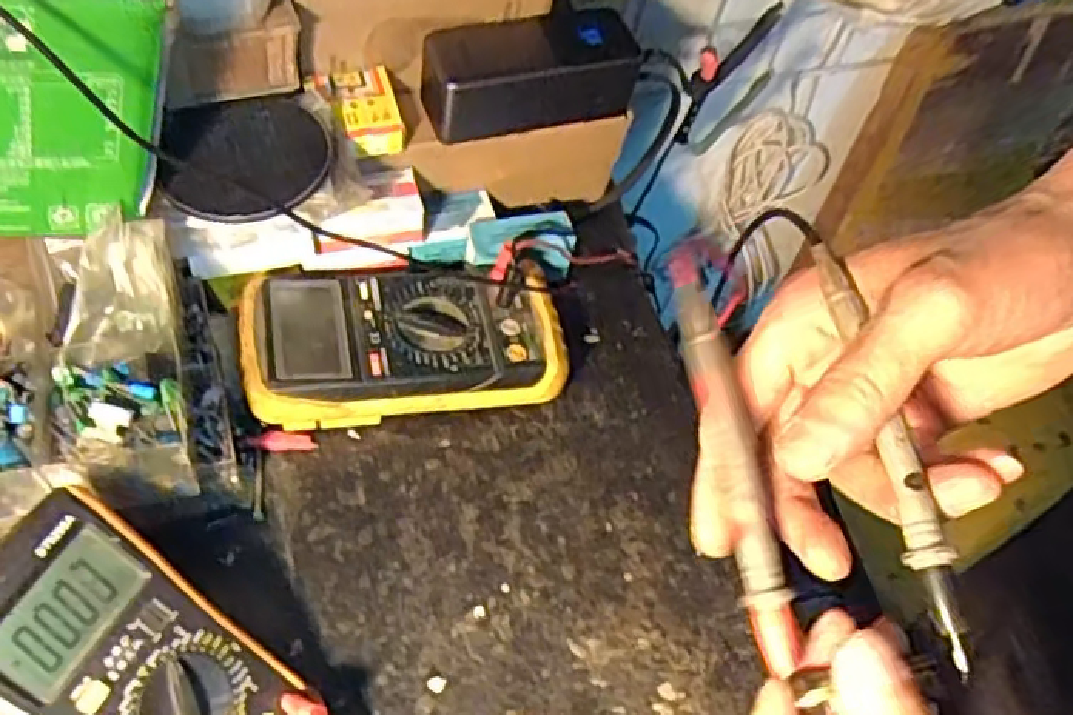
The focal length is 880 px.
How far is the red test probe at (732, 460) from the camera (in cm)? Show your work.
Edges: (682, 246), (789, 677)
Real size ≈ 14.6 cm
Size in the image = √((789 − 682)² + (677 − 246)²) = 444 px
Depth = focal length × real size ÷ size in the image = 880 × 14.6 ÷ 444 = 28.9 cm
